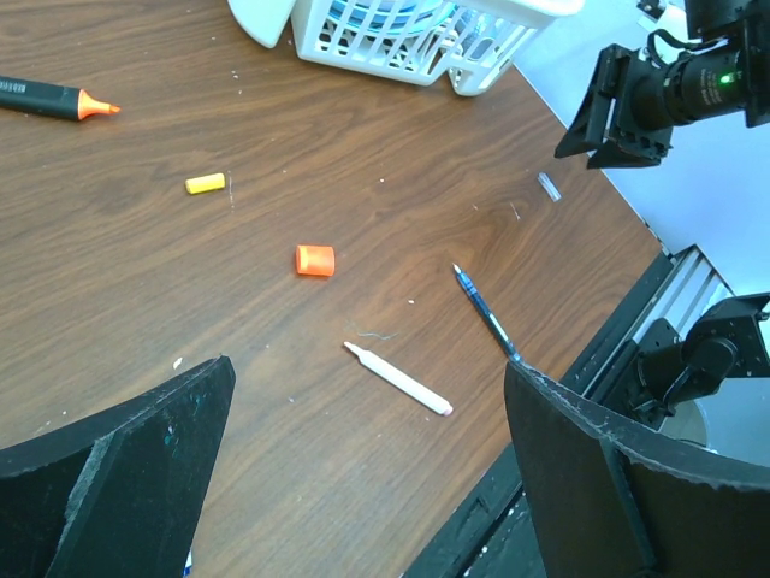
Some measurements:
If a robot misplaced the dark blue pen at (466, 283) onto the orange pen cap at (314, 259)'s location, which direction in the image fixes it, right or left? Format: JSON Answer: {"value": "right"}
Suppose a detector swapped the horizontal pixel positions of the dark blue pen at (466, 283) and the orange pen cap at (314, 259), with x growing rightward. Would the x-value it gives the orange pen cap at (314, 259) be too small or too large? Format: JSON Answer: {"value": "too large"}
